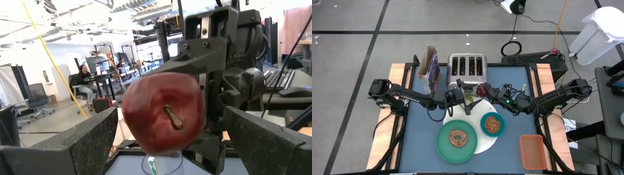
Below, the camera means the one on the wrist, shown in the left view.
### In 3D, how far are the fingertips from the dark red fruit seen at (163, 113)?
approximately 1.2 cm

